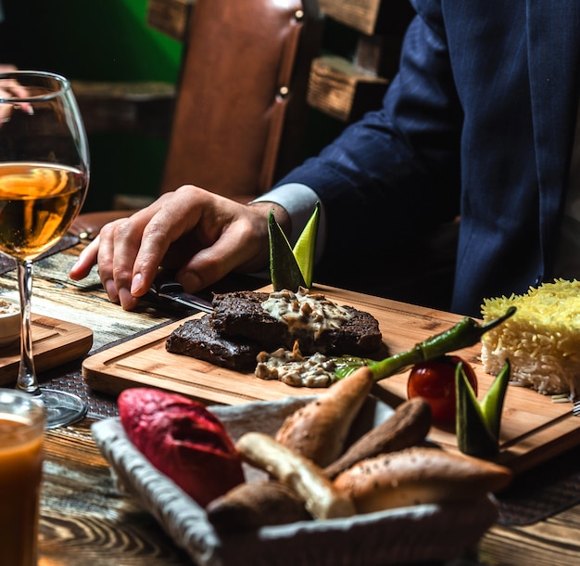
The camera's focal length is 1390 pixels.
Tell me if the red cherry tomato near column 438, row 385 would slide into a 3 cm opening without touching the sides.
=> No
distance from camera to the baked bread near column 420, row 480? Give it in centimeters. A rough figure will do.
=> Approx. 71 cm
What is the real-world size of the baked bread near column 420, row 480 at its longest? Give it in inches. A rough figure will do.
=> Approx. 4 in
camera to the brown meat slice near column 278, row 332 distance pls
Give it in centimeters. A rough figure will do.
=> Approx. 100 cm
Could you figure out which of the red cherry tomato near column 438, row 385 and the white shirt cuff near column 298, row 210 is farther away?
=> The white shirt cuff
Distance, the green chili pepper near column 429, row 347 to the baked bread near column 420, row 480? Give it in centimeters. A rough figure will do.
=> Approx. 22 cm
